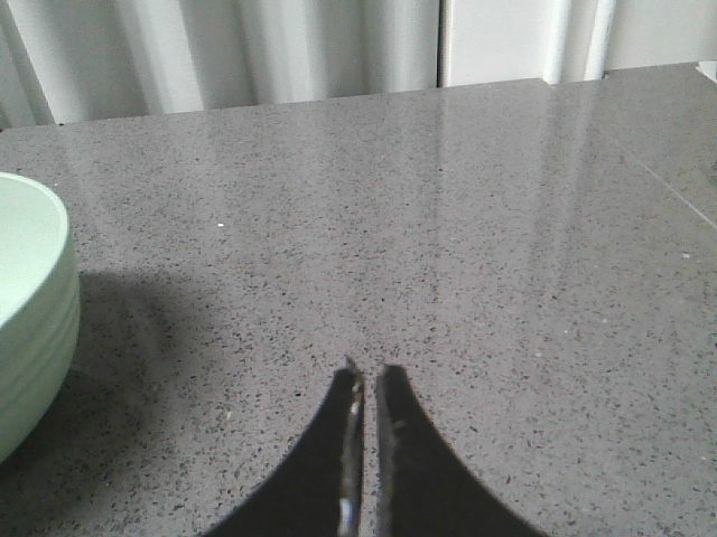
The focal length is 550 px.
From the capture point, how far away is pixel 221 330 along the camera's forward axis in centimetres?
32.6

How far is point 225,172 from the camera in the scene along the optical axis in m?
0.494

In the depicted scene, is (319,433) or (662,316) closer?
(319,433)

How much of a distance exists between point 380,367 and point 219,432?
8.8cm

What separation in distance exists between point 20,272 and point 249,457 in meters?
0.165

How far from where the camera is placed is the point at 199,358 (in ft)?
1.008

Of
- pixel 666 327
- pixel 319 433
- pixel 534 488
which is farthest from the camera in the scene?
pixel 666 327

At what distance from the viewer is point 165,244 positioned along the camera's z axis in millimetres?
404

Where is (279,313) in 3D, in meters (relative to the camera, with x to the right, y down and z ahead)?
(-0.051, 0.035, 0.335)

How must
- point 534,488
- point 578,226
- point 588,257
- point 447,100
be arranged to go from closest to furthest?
1. point 534,488
2. point 588,257
3. point 578,226
4. point 447,100

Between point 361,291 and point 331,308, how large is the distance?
2.4cm

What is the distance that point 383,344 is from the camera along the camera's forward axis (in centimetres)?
30.9

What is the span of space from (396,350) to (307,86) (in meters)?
0.417

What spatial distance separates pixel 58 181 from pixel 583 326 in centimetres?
45.0

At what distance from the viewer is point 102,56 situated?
1.978ft

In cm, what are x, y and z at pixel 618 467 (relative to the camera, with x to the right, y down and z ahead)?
(11.1, 9.1, 24.1)

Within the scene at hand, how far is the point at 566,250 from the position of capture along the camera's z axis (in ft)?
1.225

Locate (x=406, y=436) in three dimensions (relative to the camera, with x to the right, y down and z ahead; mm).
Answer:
(7, 28, 85)

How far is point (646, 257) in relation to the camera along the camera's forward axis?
0.362 m

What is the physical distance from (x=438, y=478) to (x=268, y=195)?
40.2cm

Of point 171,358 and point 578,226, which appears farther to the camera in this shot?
point 578,226

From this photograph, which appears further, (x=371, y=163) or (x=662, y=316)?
(x=371, y=163)

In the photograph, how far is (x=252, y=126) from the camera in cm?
57.9
